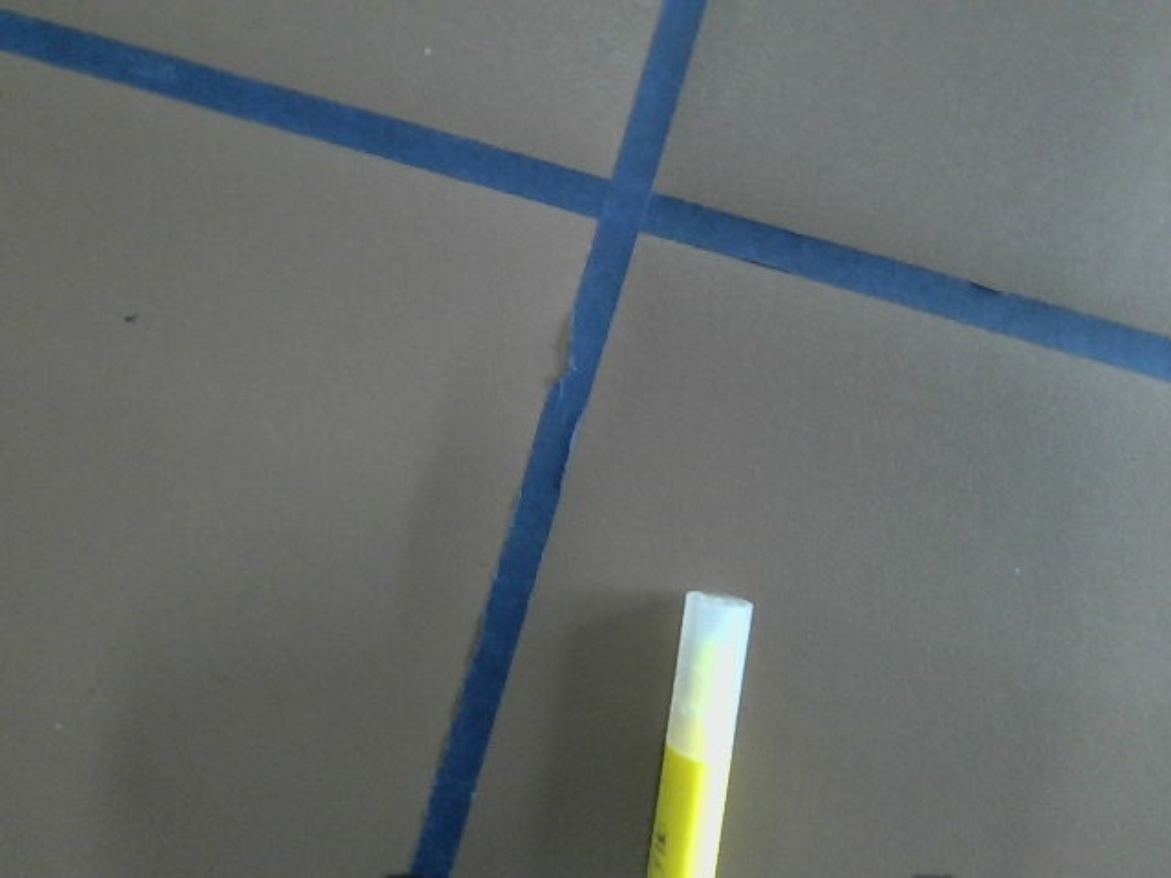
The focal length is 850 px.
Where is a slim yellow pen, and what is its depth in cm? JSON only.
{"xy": [718, 621], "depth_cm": 20.0}
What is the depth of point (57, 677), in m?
0.212
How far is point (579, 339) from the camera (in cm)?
20.9
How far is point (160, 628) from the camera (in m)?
0.211
